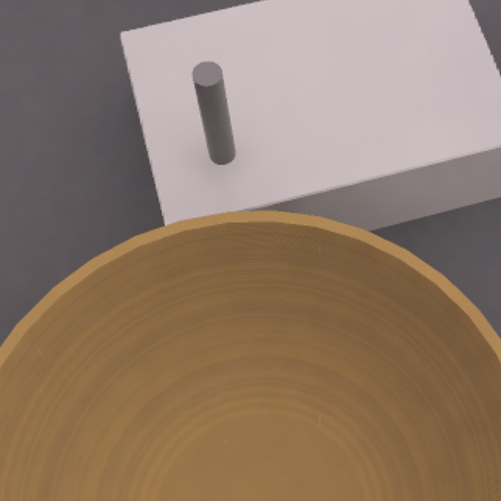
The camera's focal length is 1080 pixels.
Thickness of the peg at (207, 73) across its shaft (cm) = 0.7
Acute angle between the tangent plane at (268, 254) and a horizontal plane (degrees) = 65
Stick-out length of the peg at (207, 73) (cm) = 3.7
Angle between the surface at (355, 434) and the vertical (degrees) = 84
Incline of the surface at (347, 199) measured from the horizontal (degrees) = 90
